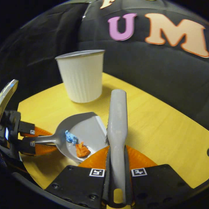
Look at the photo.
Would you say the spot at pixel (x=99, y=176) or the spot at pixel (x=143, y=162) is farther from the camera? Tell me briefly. The spot at pixel (x=143, y=162) sits farther back.
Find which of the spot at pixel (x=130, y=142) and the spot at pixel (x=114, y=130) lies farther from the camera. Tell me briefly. The spot at pixel (x=130, y=142) is further.
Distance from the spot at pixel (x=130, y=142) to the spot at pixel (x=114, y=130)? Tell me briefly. 18.7 cm or so.
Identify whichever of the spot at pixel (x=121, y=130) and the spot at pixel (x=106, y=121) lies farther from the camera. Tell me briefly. My answer is the spot at pixel (x=106, y=121).
